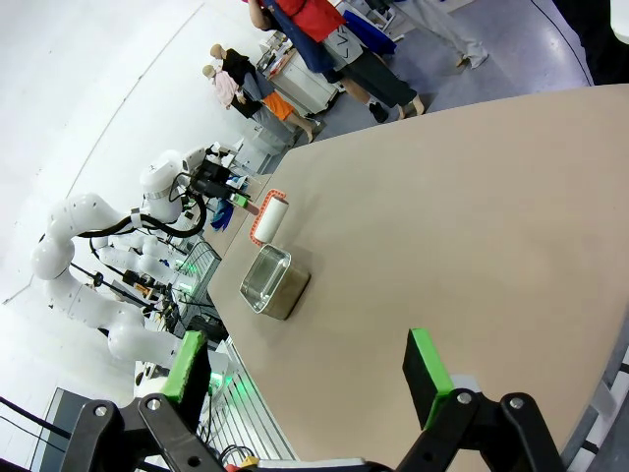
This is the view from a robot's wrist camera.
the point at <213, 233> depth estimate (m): 2.740
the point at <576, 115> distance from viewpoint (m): 0.333
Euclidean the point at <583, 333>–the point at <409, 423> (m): 0.197
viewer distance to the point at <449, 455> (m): 0.073
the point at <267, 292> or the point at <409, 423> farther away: point at <267, 292>
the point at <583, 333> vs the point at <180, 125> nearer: point at <583, 333>
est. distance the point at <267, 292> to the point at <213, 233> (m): 2.092
